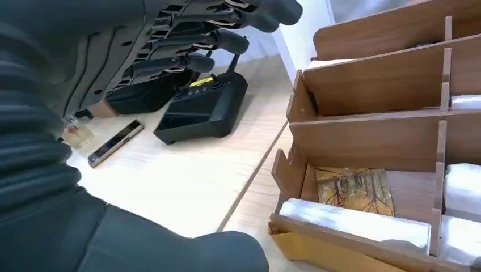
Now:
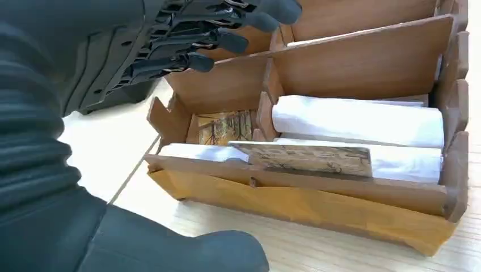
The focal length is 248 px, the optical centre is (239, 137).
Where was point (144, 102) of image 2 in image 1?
[229, 137]
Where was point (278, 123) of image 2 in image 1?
[453, 199]
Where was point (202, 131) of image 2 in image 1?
[322, 186]
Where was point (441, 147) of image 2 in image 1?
out of view
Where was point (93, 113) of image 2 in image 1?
[175, 144]
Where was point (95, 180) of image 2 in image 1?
[187, 219]
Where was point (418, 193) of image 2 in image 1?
out of view
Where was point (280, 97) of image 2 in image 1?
[451, 166]
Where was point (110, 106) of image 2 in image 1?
[193, 139]
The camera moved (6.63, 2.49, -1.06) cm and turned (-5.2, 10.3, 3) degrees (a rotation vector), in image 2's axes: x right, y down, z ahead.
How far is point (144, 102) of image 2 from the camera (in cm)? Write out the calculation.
In image 1: (229, 137)
Lens distortion: small
Without the rotation = (229, 137) rotated by (5.2, -10.3, -3) degrees = (183, 116)
Parallax in x = 183 - 144 = 39 px
Pixels from centre = 183 - 239 = -56 px
Depth = (focal length * move right - pixels from centre * move ahead) / parallax = (248 * 6.63 - (-56) * (-1.06)) / 39 = (1644.24 - 59.36) / 39 = 1584.88 / 39 = 40.6 cm
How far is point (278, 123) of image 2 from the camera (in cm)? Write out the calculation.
In image 1: (453, 199)
Lens distortion: small
Without the rotation = (453, 199) rotated by (5.2, -10.3, -3) degrees = (385, 161)
Parallax in x = 385 - 278 = 107 px
Pixels from centre = 385 - 239 = 146 px
Depth = (focal length * move right - pixels from centre * move ahead) / parallax = (248 * 6.63 - 146 * (-1.06)) / 107 = (1644.24 - (-154.76)) / 107 = 1799 / 107 = 16.8 cm
